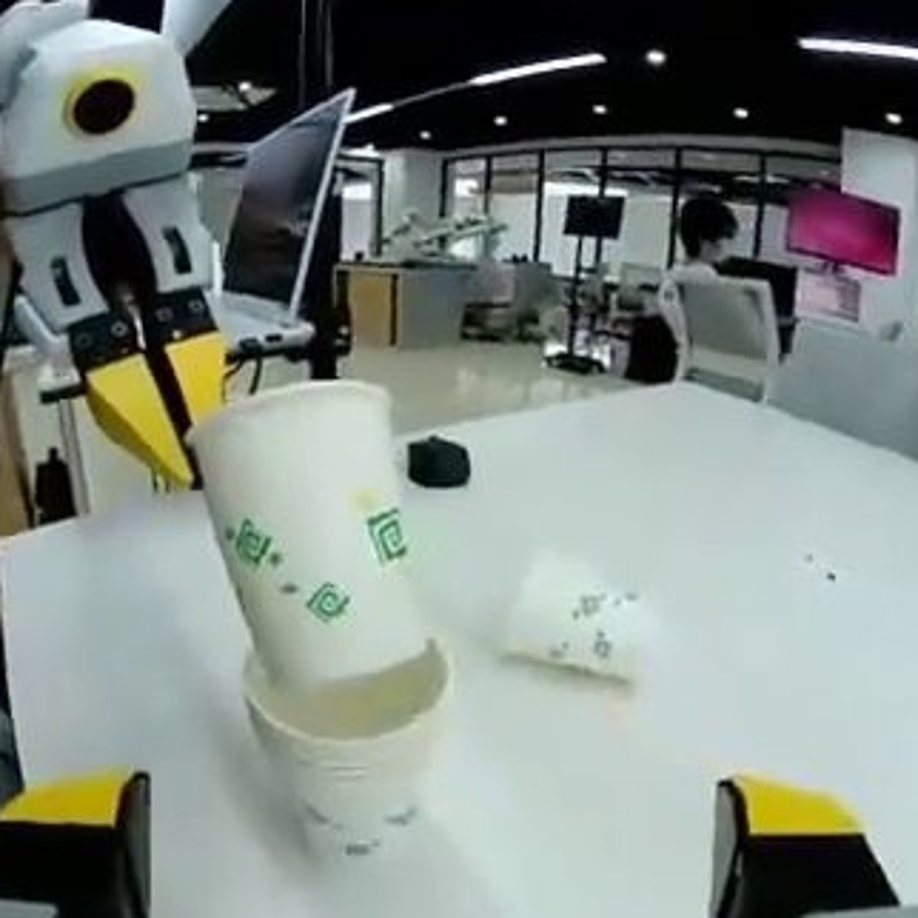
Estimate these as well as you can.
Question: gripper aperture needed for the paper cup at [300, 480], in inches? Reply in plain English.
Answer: 2.1 inches wide.

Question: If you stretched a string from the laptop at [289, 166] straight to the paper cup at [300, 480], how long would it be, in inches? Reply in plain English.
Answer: The distance is about 22.3 inches.

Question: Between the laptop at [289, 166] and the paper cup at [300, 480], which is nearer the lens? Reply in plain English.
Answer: The closer one is the paper cup.

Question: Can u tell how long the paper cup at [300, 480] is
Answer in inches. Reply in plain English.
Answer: My estimate is 3.4 inches.

